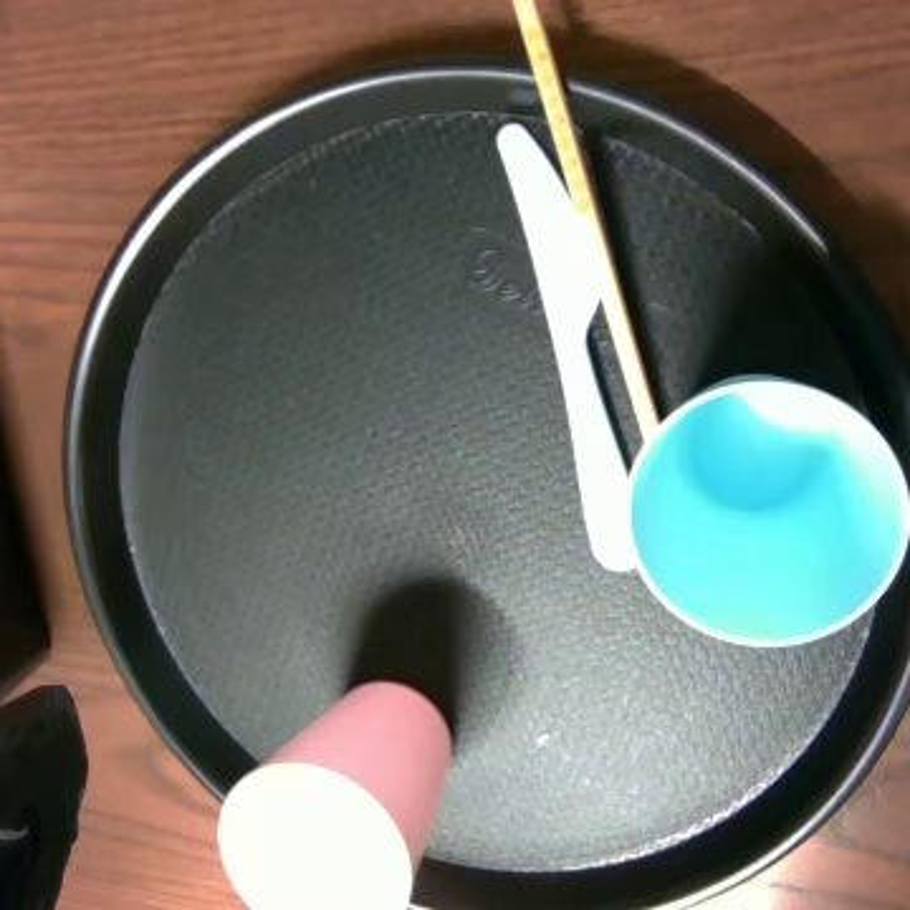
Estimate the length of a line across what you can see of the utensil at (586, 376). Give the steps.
Real size ≈ 16.7 cm
Opposite edges: (531, 138), (631, 569)
Size in the image = √((631 − 531)² + (569 − 138)²) = 442 px
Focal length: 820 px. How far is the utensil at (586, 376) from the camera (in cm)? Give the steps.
Depth = focal length × real size / size in the image = 820 × 16.7 / 442 = 31.0 cm
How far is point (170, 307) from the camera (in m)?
0.353
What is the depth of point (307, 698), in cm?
38.4
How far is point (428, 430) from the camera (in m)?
0.338
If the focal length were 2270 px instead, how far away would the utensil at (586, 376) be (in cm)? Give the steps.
Depth = focal length × real size / size in the image = 2270 × 16.7 / 442 = 85.8 cm
